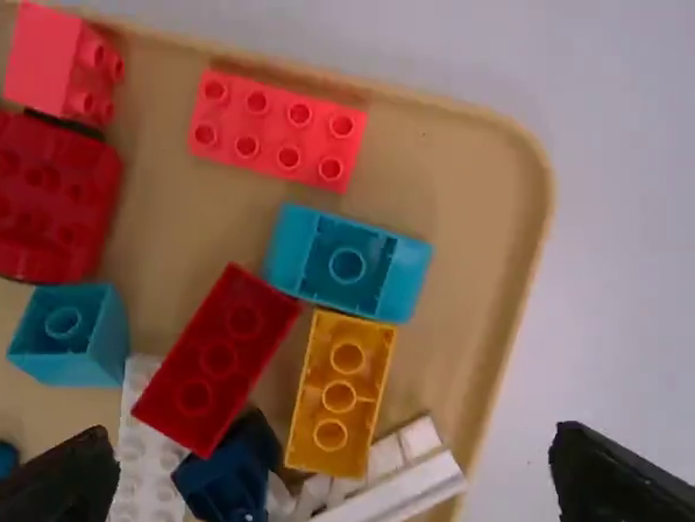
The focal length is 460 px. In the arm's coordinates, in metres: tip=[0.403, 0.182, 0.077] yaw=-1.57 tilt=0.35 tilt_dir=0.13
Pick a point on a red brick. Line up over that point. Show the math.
Red brick: at (278, 131)
Spot straight below the gripper: (344, 352)
Gap right in the image ≈ -0.025 m
Gap up in the image ≈ 0.085 m
Image right, in the arm's axes = (cos(yaw), sin(yaw)) = (cos(-1.57), sin(-1.57)) = (0.001, -1.000)
Image up, in the arm's axes = (-sin(yaw), cos(yaw)) = (1.000, 0.001)
Move = gap right × image right + gap up × image up = -0.025 × (0.001, -1.000) + 0.085 × (1.000, 0.001) = (0.085, 0.025) m
Target = tip + move = (0.403, 0.182) + (0.085, 0.025) = (0.488, 0.207) m
Length of the move = √(0.085² + 0.025²) = 0.089 m
Lined up to begin with (within 0.02 m)? 0.089 ≥ 0.02, so no
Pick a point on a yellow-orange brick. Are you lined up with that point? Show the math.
Yellow-orange brick: at (341, 394)
Spot straight below the gripper: (344, 352)
Gap right in the image ≈ -0.001 m
Gap up in the image ≈ -0.017 m
Image right, in the arm's axes = (cos(yaw), sin(yaw)) = (cos(-1.57), sin(-1.57)) = (0.001, -1.000)
Image up, in the arm's axes = (-sin(yaw), cos(yaw)) = (1.000, 0.001)
Move = gap right × image right + gap up × image up = -0.001 × (0.001, -1.000) + (-0.017) × (1.000, 0.001) = (-0.017, 0.001) m
Target = tip + move = (0.403, 0.182) + (-0.017, 0.001) = (0.386, 0.183) m
Length of the move = √((-0.017)² + 0.001²) = 0.017 m
Lined up (within 0.02 m)? 0.017 < 0.02, so yes
